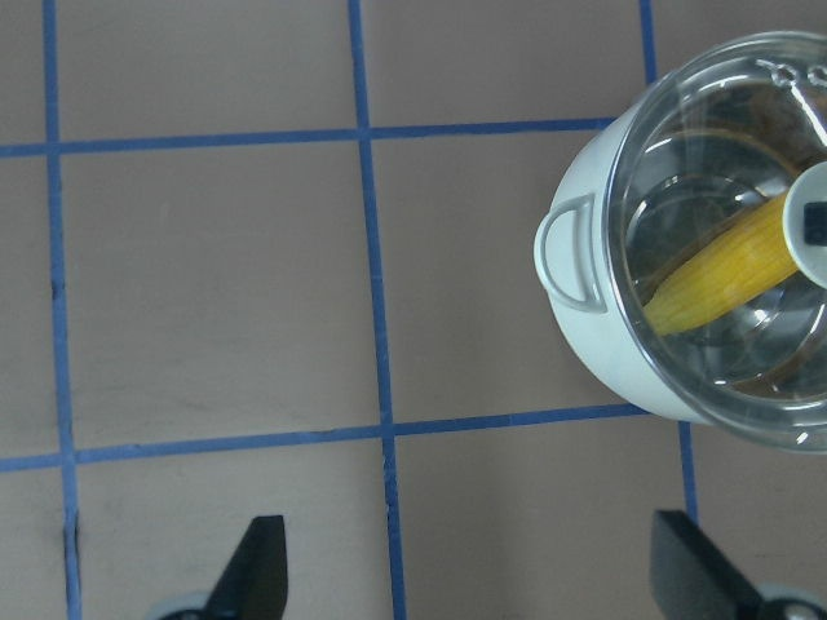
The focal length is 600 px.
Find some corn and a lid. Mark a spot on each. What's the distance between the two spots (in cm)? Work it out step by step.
Corn: pixel (747, 258), depth ≈ 39.5 cm
Lid: pixel (728, 134), depth ≈ 41.9 cm
Offset in the image plane ≈ 8.9 cm
Depth offset = 41.9 − 39.5 = 2.4 cm
Distance = √(offset in the image plane² + depth offset²) = √(8.9² + 2.4²) = 9.2 cm
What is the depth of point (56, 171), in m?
0.46
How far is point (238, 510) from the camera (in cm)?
45.1
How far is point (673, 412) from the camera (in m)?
0.39
